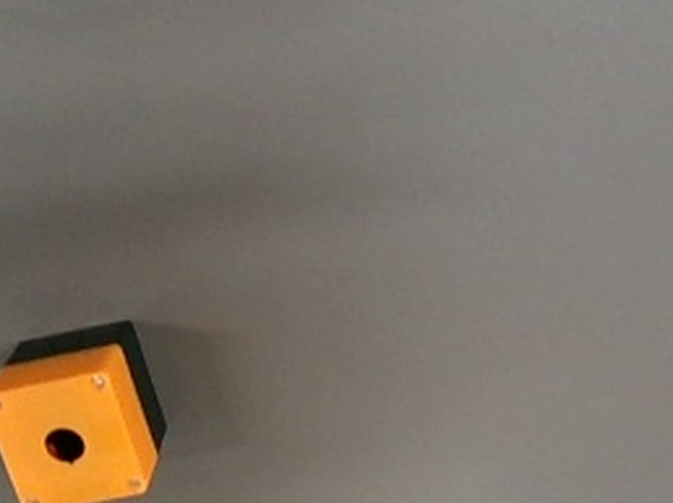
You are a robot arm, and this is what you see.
The range from the camera to pixel (301, 358) is 612 mm.
The picture puts pixel (181, 147) at a depth of 564 mm.
From the viewpoint of this photo, pixel (319, 290) is 595 mm away.
The camera depth at pixel (614, 293) is 591 mm.
Looking through the camera, pixel (254, 410) is about 626 mm away.
As the crow flies, pixel (319, 290) to pixel (254, 410) is 90 mm.
